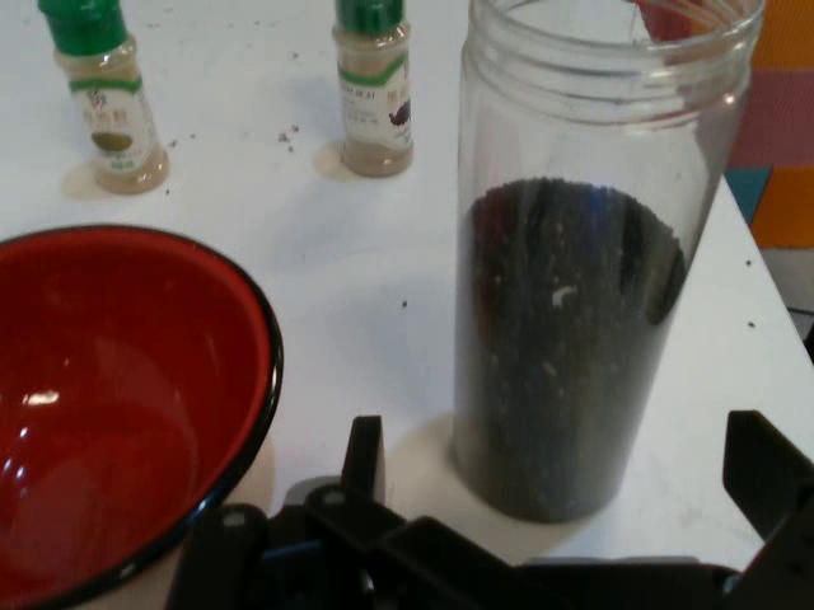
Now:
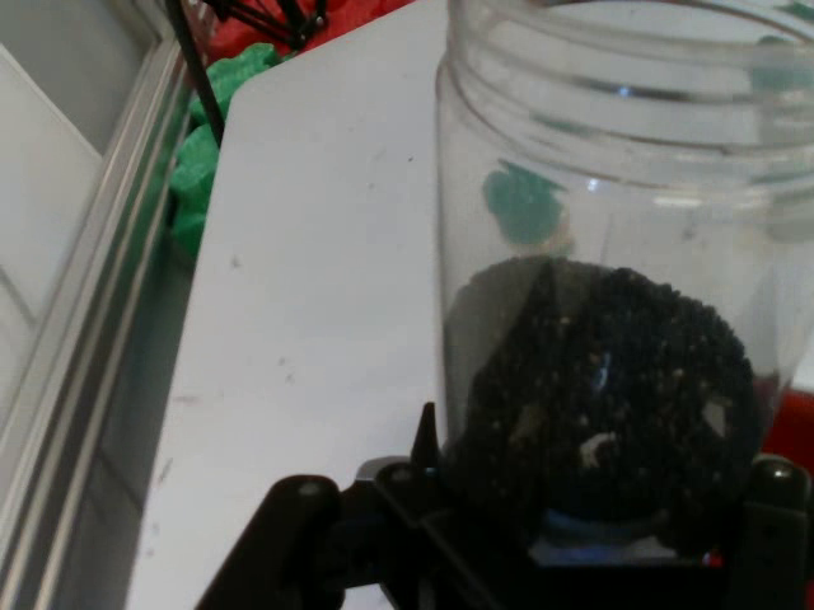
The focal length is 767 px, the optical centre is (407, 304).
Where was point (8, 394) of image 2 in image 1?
out of view
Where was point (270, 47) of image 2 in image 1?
out of view
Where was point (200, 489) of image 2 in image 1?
out of view
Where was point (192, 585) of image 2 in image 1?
out of view
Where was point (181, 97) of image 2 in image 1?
out of view
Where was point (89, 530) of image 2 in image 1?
out of view
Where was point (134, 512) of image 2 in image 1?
out of view
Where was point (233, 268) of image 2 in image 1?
out of view
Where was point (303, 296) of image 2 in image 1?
out of view
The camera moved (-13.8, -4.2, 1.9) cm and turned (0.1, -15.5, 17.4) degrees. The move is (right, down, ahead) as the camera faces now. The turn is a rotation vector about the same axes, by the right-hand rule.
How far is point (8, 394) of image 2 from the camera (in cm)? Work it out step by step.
Same point in image 1: out of view, so can't triangulate
Estimated depth ≈ 64.4 cm
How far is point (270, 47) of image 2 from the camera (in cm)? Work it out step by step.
Same point in image 1: out of view, so can't triangulate
Estimated depth ≈ 99.4 cm
